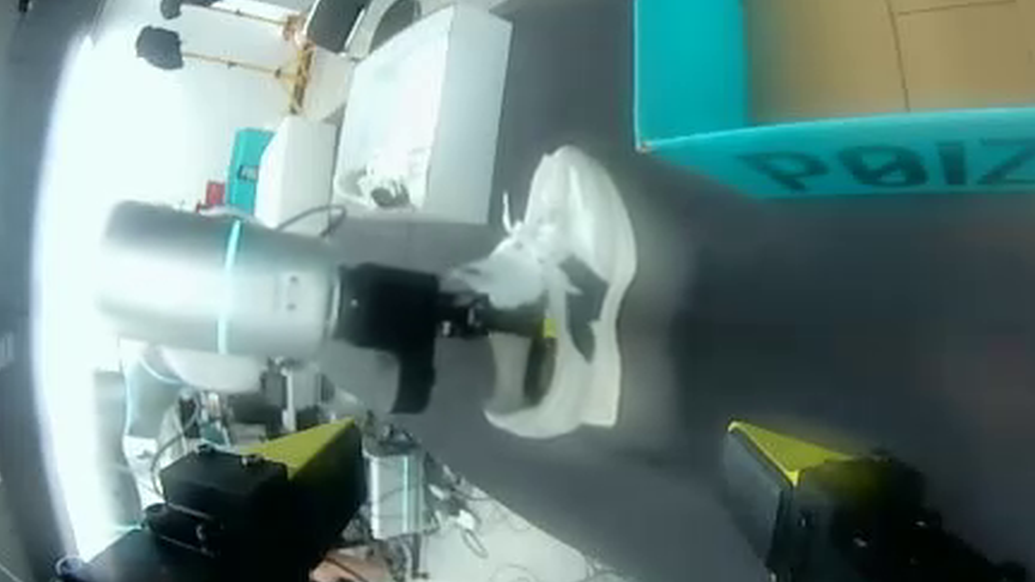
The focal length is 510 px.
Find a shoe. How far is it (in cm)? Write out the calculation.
Position in the image: (561, 264)
Edge pixels: (530, 185), (578, 425)
Size in the image = √((578 − 530)² + (425 − 185)²) = 245 px
Physical size ≈ 23.8 cm
Distance from the camera = focal length × physical size / size in the image = 510 × 23.8 / 245 = 49.5 cm
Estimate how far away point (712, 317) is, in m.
0.413
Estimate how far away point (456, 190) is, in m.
0.632
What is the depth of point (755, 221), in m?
0.391
